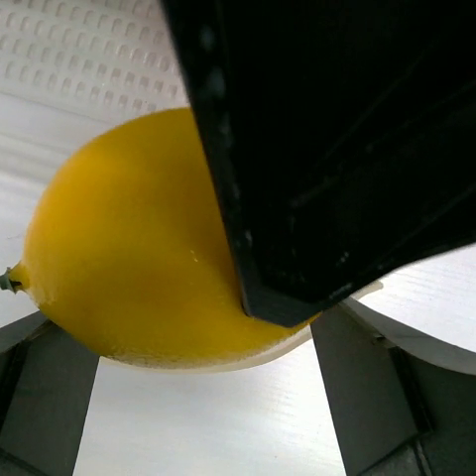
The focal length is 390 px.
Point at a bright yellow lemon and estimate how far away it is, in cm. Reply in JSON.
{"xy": [127, 265], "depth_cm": 8.3}
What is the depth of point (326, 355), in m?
0.128
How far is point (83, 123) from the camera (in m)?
0.248
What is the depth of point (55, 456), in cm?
9.8
